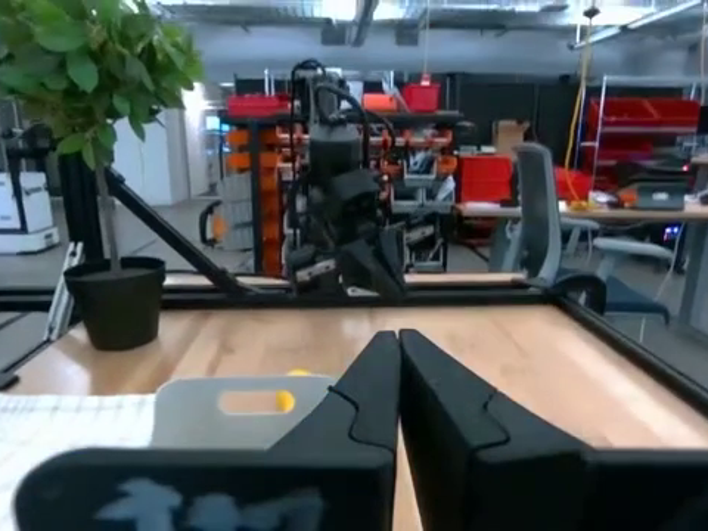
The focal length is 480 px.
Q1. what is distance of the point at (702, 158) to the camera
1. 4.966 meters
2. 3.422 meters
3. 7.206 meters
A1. 2

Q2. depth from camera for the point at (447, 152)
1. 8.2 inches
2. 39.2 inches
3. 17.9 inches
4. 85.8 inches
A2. 4

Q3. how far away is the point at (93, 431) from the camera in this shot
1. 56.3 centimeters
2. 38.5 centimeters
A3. 2

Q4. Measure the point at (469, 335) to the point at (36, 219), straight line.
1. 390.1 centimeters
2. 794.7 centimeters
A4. 1

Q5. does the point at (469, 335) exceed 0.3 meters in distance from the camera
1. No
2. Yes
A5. 2

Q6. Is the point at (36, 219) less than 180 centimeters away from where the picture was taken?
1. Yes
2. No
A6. 2

